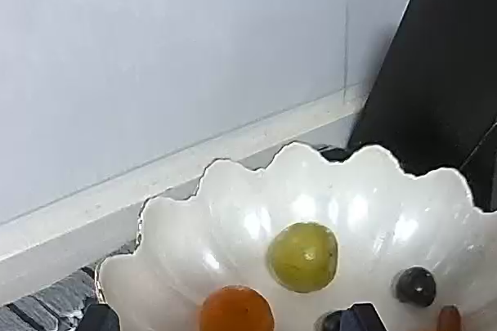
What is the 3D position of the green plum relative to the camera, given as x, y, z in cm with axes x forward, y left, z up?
33.1, -4.8, -4.6

